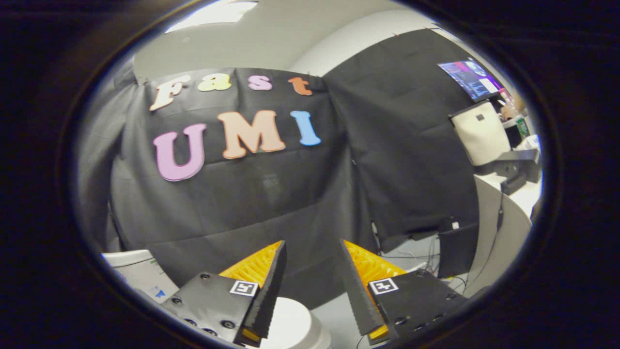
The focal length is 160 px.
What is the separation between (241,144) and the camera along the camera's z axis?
0.725 m

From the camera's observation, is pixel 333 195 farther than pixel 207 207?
Yes

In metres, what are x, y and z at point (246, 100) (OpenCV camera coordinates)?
(-0.391, -0.539, 0.758)

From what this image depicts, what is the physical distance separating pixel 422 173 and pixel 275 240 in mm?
942

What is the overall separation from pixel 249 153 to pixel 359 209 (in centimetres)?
77.0

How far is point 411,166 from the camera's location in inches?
33.85

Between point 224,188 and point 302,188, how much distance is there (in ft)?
1.329

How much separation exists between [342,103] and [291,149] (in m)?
0.679

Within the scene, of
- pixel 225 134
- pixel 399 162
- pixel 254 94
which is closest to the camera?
pixel 225 134

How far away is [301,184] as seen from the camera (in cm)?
84.7

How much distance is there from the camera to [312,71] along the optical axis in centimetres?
164.8

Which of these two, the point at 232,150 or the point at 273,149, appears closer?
the point at 232,150

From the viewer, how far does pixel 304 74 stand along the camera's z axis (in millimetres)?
1057

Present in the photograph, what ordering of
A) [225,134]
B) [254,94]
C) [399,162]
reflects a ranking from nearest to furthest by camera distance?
[225,134] → [254,94] → [399,162]

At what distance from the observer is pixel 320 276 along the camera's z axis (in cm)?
73.0

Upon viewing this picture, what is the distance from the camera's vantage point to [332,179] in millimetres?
972

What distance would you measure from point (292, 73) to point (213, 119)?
0.778 metres

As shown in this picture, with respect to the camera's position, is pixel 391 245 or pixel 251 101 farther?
pixel 391 245

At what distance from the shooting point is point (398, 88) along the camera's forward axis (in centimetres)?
78.8

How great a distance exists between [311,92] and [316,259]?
1.282m

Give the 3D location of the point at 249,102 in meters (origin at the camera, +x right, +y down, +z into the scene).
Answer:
(-0.371, -0.522, 0.763)

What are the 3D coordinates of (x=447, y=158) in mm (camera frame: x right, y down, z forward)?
(786, -149, 674)

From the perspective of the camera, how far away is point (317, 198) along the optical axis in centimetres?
88.9
